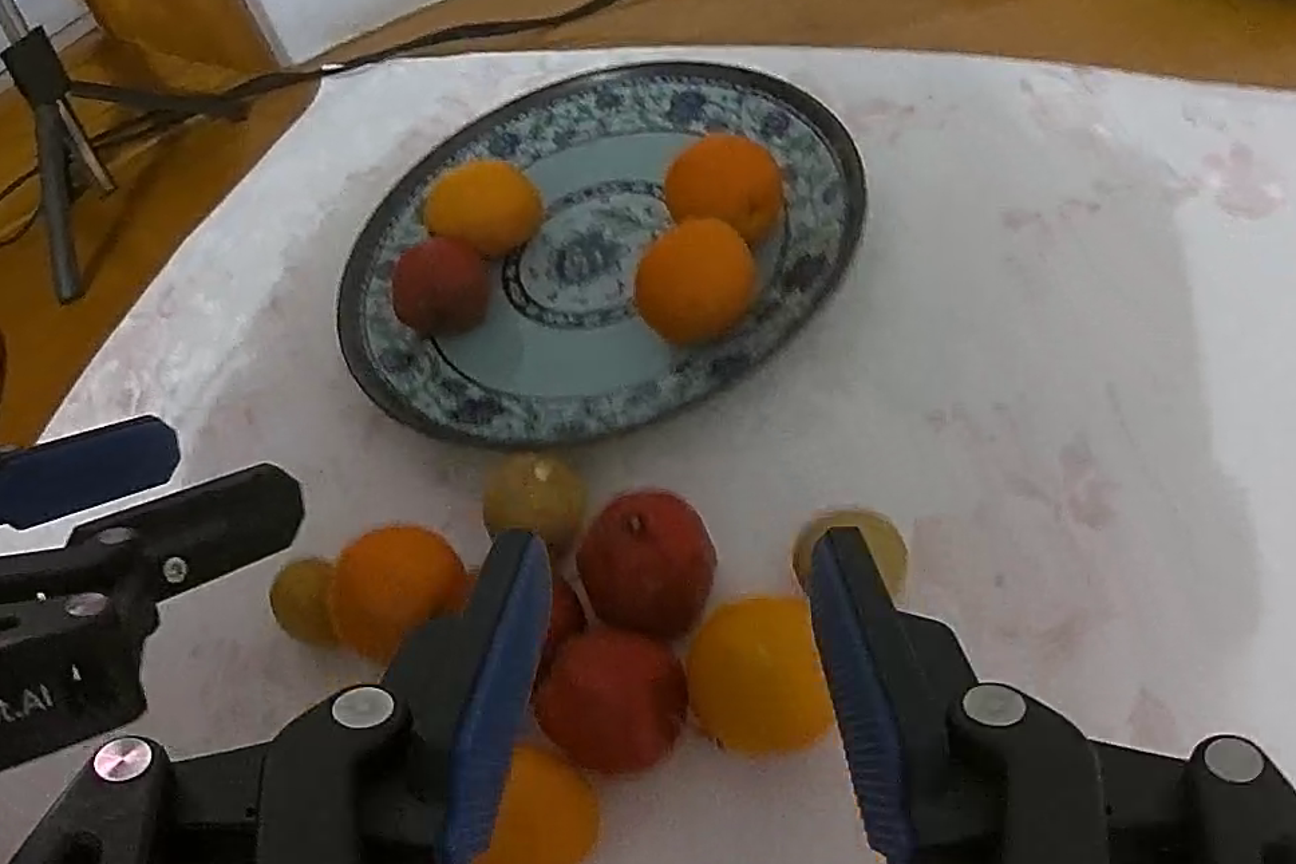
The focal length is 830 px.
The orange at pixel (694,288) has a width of three centimetres.
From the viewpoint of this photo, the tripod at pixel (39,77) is thirty-five centimetres away.
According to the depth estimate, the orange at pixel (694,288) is twenty-one centimetres from the camera.
